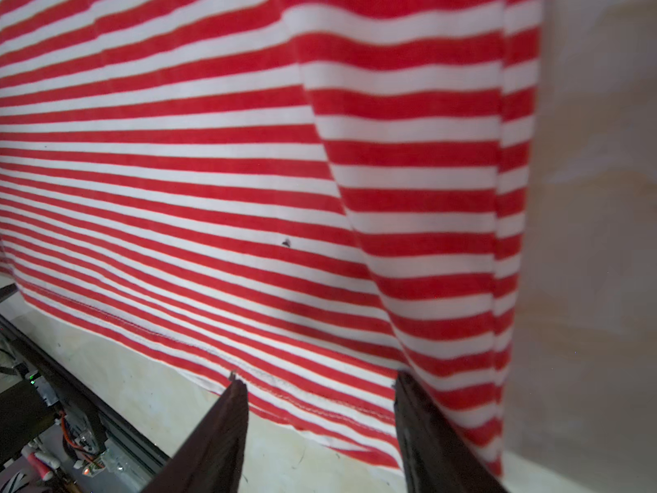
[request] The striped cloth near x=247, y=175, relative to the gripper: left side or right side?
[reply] Left.
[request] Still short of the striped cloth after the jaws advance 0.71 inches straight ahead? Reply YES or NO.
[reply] YES.
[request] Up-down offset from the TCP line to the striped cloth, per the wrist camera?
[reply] Up by 2.5 inches.
